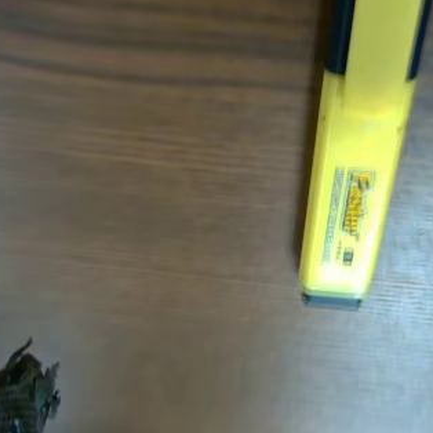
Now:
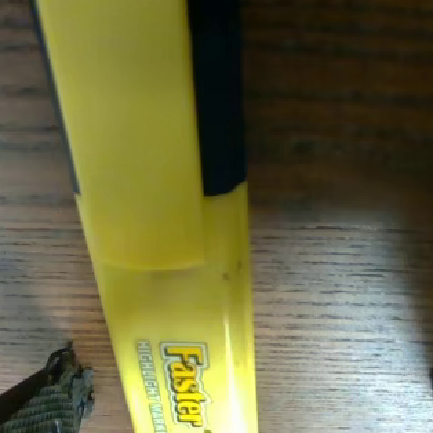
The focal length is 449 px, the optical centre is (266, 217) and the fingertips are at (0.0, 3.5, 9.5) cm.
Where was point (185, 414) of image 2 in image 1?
[348, 225]
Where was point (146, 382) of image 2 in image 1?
[332, 199]
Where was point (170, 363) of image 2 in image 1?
[351, 186]
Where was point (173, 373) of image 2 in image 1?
[350, 193]
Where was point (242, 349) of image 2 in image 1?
[391, 180]
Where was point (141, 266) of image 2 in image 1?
[359, 117]
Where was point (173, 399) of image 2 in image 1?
[344, 213]
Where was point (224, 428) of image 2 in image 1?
[367, 236]
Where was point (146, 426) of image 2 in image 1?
[322, 233]
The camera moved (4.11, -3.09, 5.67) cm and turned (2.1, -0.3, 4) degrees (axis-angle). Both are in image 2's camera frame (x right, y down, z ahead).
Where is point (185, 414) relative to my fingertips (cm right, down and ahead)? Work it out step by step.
In image 1: (348, 225)
Lens distortion: small
Corrected for the turn = (348, 225) rotated by (-2.1, 0.3, -4) degrees = (351, 236)
Shift in y = 236 - 414 = -178 px
Pixels from centre = 236 - 217 = 19 px
Depth = (focal length · move down - pixels from centre · move ahead) / shift = (449 · (-3.09) - 19 · 5.67) / (-178) = (-1387.41 - 107.73) / (-178) = -1495.14 / (-178) = 8.4 cm
Right of the camera = (x - centre x) · depth / focal length = (185 - 266) · 8.4 / 449 = -1.5 cm
Down from the camera = (y - centre y) · depth / focal length = (414 - 217) · 8.4 / 449 = 3.7 cm
From the fingertips = (right, down, depth) - fingertips = (-1.5, 3.7, 8.4) - (0.0, 3.5, 9.5) = (-1.5, 0.2, -1.1) cm
Between the fingers? yes
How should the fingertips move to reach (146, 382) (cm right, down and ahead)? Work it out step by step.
In image 1: (332, 199)
Lens distortion: small
Corrected for the turn = (332, 199) rotated by (-2.1, 0.3, -4) degrees = (333, 211)
Shift in x = 333 - 146 = 187 px
Pixels from centre = 333 - 266 = 67 px
Depth = (focal length · move right - pixels from centre · move ahead) / shift = (449 · 4.11 - 67 · 5.67) / 187 = (1845.39 - 379.89) / 187 = 1465.5 / 187 = 7.8 cm
Right of the camera = (x - centre x) · depth / focal length = (146 - 266) · 7.8 / 449 = -2.1 cm
Down from the camera = (y - centre y) · depth / focal length = (382 - 217) · 7.8 / 449 = 2.9 cm
From the fingertips = (right, down, depth) - fingertips = (-2.1, 2.9, 7.8) - (0.0, 3.5, 9.5) = (-2.1, -0.6, -1.7) cm
Between the fingers? maybe
